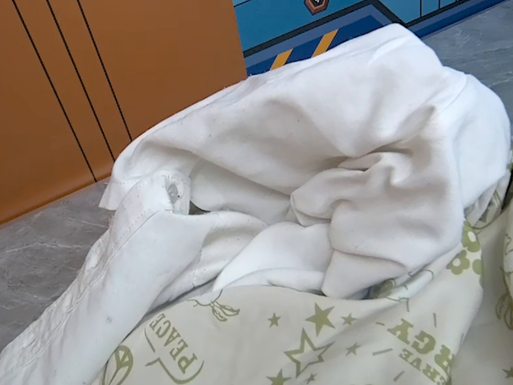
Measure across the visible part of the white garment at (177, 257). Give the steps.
Physical size ~ 34.0 cm
Edge pixels: (1, 355), (485, 87)
Size in pixels = sqrt((485 - 1)**2 + (355 - 87)**2) = 553 px
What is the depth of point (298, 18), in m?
0.682
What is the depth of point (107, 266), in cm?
28.0
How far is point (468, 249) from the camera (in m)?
0.231
